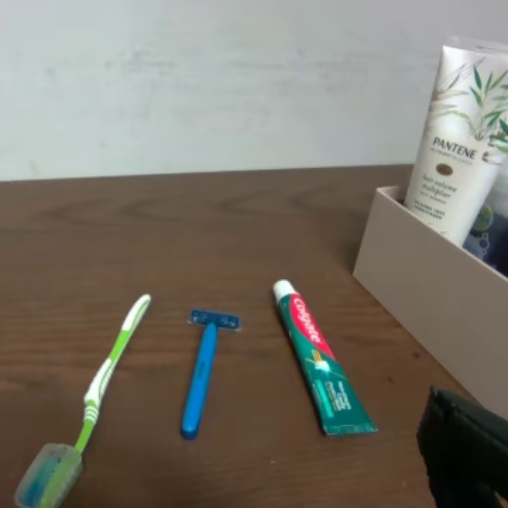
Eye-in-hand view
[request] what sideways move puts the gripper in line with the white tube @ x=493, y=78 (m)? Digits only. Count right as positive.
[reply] +0.193
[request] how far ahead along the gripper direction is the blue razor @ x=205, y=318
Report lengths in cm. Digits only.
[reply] 23.6
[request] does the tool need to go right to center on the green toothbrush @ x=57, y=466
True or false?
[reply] False
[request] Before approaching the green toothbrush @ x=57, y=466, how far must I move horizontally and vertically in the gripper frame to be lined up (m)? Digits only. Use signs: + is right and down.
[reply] (-0.075, +0.142)
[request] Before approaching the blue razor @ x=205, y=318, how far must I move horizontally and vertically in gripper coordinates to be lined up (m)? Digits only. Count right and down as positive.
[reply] (+0.009, +0.134)
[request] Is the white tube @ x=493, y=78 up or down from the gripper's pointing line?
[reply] up
